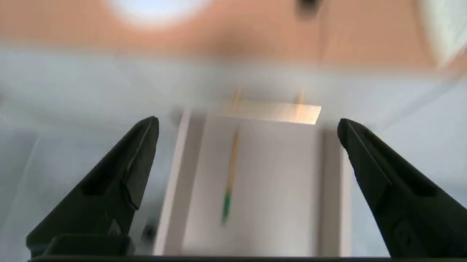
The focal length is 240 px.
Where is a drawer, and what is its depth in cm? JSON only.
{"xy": [287, 221], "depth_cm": 56.7}
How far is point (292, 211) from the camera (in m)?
0.57
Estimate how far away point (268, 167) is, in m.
0.60
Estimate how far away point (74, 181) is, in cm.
103.6
